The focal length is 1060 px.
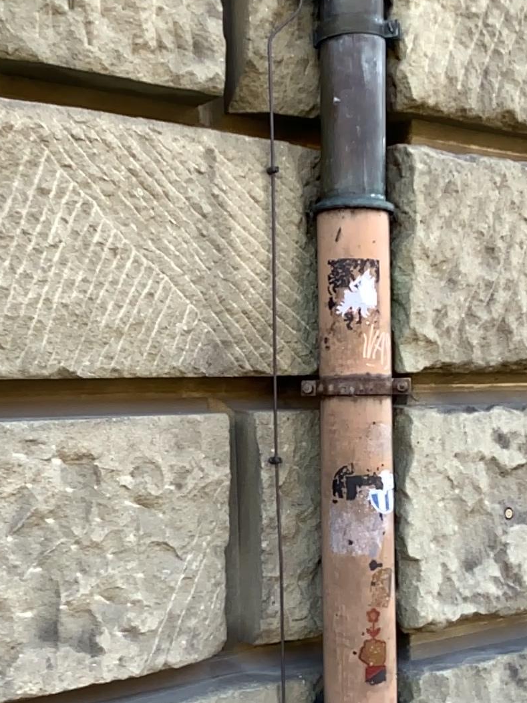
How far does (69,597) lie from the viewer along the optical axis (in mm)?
1719

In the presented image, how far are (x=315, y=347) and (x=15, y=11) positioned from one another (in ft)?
2.58

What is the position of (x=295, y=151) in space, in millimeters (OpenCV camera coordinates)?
(60, -378, 2020)

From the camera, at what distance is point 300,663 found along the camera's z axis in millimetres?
2044

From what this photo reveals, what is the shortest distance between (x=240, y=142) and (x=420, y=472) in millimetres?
701

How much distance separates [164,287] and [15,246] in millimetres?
279

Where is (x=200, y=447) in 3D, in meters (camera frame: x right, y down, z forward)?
(-0.11, 0.17, 1.89)

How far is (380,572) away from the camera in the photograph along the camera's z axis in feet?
6.29

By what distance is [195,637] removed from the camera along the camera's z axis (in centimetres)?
188

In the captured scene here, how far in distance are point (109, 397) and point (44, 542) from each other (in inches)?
11.1

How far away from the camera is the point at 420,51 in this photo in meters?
2.05

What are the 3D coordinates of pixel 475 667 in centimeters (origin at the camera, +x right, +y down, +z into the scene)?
(42, 62, 207)

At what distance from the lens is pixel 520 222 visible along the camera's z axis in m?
2.19

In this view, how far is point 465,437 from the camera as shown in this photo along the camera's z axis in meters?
2.06

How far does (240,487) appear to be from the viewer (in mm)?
1935

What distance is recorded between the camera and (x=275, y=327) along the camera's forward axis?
200cm
